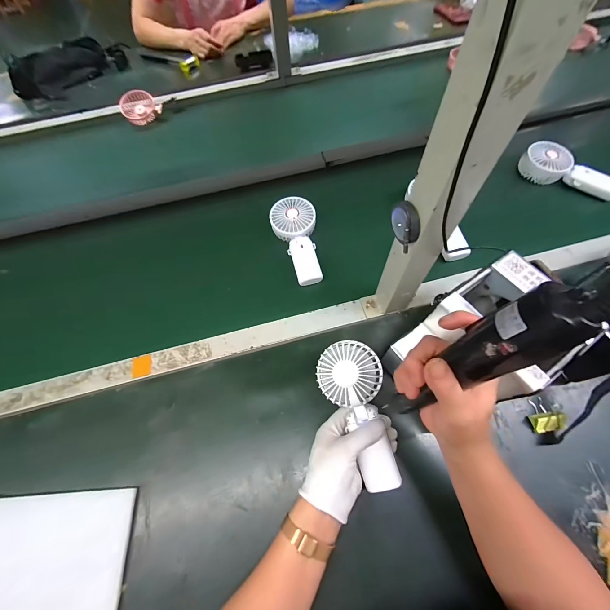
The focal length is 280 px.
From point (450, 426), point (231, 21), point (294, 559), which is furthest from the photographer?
point (231, 21)

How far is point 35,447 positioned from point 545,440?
0.726 meters

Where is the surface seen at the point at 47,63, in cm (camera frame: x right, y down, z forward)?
(-72.3, -67.9, 78.0)

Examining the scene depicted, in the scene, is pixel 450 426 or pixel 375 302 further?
pixel 375 302

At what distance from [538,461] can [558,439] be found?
0.129 feet

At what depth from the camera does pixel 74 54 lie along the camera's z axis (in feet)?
2.624

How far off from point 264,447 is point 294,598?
155 mm

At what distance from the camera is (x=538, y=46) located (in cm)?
15.3

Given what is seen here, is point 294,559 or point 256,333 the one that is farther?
point 256,333

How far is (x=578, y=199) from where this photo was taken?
1.849 feet

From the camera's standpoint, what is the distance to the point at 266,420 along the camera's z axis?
0.410 meters

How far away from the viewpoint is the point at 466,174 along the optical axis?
0.224 m

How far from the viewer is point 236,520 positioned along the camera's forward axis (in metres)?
0.353

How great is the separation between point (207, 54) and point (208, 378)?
962mm

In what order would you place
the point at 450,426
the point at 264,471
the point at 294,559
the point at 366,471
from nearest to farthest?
the point at 450,426
the point at 294,559
the point at 366,471
the point at 264,471

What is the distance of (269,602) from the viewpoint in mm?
268

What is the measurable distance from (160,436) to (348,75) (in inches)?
39.47

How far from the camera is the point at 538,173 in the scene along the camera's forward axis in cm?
55.4

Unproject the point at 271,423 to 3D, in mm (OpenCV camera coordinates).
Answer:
(-50, 174, 409)

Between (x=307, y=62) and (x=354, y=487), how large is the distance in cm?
105.0

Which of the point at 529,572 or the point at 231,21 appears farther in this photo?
the point at 231,21

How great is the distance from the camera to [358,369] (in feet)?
1.175

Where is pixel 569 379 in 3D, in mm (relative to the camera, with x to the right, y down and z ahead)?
(380, 107, 399)
